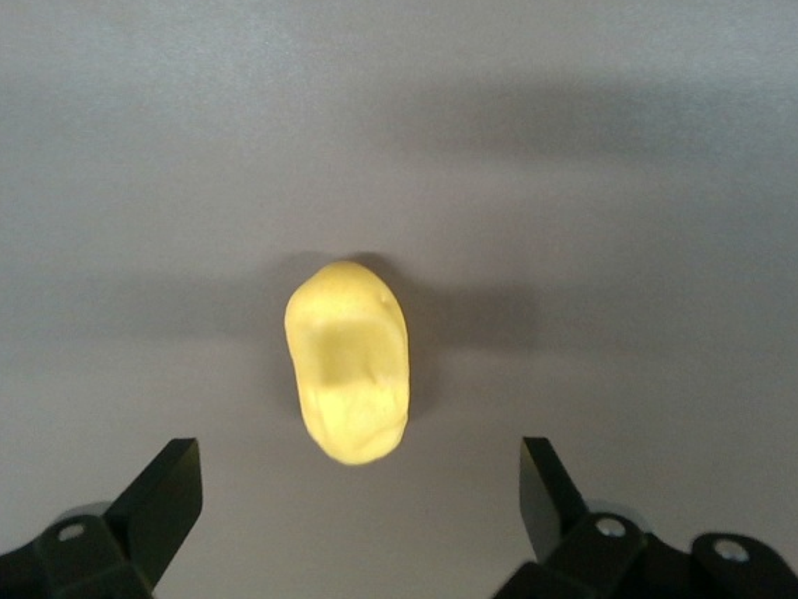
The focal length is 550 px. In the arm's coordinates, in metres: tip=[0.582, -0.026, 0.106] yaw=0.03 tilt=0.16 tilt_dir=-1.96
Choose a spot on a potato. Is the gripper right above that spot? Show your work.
Potato: pixel (348, 362)
Where the gripper would land: (380, 383)
Error right in the image: about -0.014 m
Error up in the image: about 0.009 m
Image right, in the arm's axes = (cos(yaw), sin(yaw)) = (cos(0.03), sin(0.03)) = (1.000, 0.030)
Image up, in the arm's axes = (-sin(yaw), cos(yaw)) = (-0.030, 1.000)
Move = error right * image right + error up * image up = -0.014 * (1.000, 0.030) + 0.009 * (-0.030, 1.000) = (-0.014, 0.009) m
Goal = tip + move = (0.582, -0.026) + (-0.014, 0.009) = (0.568, -0.017) m
Length of the move = sqrt((-0.014)^2 + 0.009^2) = 0.017 m
Lined up (within 0.02 m)? 0.017 < 0.02, so yes
